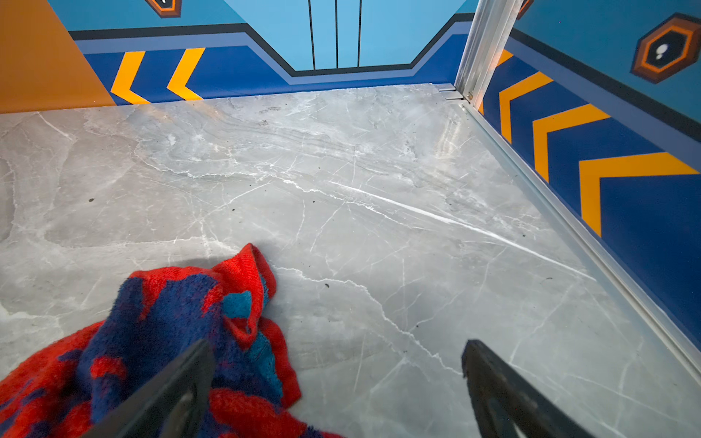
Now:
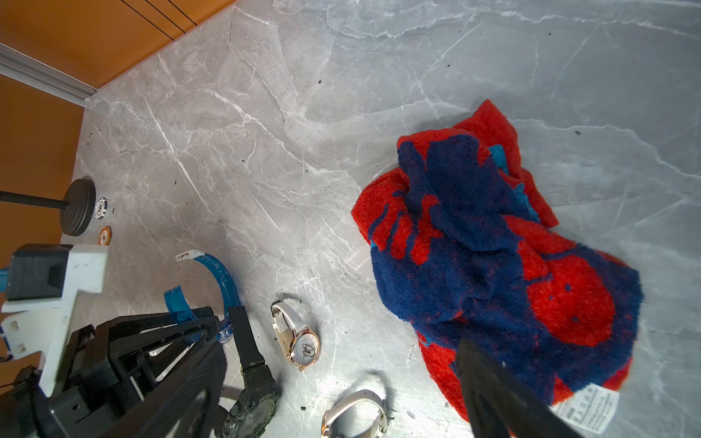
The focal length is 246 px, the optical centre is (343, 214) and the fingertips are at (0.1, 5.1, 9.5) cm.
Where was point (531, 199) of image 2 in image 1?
[277, 362]
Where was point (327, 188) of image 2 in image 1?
[6, 347]
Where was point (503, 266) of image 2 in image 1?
out of view
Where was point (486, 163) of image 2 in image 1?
[208, 311]
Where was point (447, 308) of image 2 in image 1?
out of view
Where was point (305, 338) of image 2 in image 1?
out of view
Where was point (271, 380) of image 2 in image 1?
out of view
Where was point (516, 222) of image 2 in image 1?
[227, 401]
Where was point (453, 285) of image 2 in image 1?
out of view
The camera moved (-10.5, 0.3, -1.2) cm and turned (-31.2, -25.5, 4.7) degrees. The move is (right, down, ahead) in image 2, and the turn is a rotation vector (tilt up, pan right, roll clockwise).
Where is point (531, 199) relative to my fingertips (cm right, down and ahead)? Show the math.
Match in image 1: (277, 362)
Lens distortion: small
With the camera's turn undone = (277, 362) rotated by (31.2, 25.5, -4.7) degrees = (398, 211)
Disparity in x = 398 − 531 = -133 px
Pixels from centre = 398 − 343 = 55 px
Depth = (focal length × move right − pixels from centre × move ahead) ÷ disparity = (246 × (-10.5) − 55 × (-1.2)) ÷ (-133) = (-2583 − (-66)) ÷ (-133) = -2517 ÷ (-133) = 18.9 cm
Right of the camera ≈ 14.5 cm
Down from the camera ≈ -1.0 cm
From the fingertips = (right, down, depth) − fingertips = (14.5, -1.0, 18.9) − (0.1, 5.1, 9.5) = (14.4, -6.1, 9.4) cm
Between the fingers? no
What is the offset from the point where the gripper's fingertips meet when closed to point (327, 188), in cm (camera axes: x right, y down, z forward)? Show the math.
Match in image 1: (6, 347)
Lens distortion: small
With the camera's turn undone = (6, 347) rotated by (31.2, 25.5, -4.7) degrees = (229, 197)
Disparity in x = 229 − 327 = -98 px
Pixels from centre = 229 − 343 = -114 px
Depth = (focal length × move right − pixels from centre × move ahead) ÷ disparity = (246 × (-10.5) − (-114) × (-1.2)) ÷ (-98) = (-2583 − 136.8) ÷ (-98) = -2719.8 ÷ (-98) = 27.8 cm
Right of the camera ≈ -1.8 cm
Down from the camera ≈ -2.7 cm
From the fingertips = (right, down, depth) − fingertips = (-1.8, -2.7, 27.8) − (0.1, 5.1, 9.5) = (-1.9, -7.8, 18.3) cm
Between the fingers? no
